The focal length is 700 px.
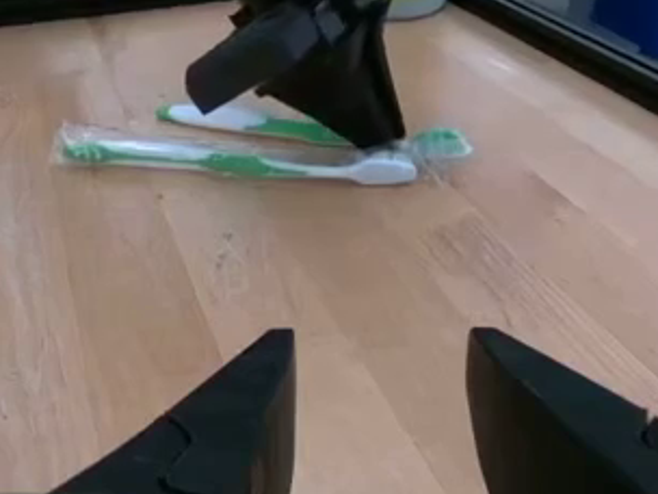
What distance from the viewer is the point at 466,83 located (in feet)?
1.51

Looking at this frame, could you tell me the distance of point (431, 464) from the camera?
0.723ft

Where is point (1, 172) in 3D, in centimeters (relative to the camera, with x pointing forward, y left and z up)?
(36.1, 17.2, 3.9)

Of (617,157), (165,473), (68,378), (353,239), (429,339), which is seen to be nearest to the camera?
(165,473)

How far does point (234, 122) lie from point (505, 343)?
1.049ft

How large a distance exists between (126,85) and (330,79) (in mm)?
171

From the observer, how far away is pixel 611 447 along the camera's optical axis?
0.224 feet

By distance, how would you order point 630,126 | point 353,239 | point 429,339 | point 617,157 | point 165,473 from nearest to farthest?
1. point 165,473
2. point 429,339
3. point 353,239
4. point 617,157
5. point 630,126

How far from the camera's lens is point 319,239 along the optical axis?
31.6 centimetres

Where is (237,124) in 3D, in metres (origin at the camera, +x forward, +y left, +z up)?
(0.398, 0.053, 0.070)

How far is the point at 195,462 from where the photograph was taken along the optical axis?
64 millimetres

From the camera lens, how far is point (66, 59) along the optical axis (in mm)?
486

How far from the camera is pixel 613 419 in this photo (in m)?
0.07

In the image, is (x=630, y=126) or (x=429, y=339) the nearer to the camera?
(x=429, y=339)

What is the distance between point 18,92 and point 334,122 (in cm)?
21.8

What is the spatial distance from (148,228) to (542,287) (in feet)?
0.58

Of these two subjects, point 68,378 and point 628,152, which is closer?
point 68,378

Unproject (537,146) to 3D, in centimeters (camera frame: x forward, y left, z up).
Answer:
(39.3, -11.6, 5.6)

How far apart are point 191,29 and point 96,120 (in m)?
0.17

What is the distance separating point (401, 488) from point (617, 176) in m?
0.23

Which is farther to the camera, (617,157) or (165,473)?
(617,157)

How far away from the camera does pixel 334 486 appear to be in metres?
0.21

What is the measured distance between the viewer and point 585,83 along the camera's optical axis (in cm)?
46.4
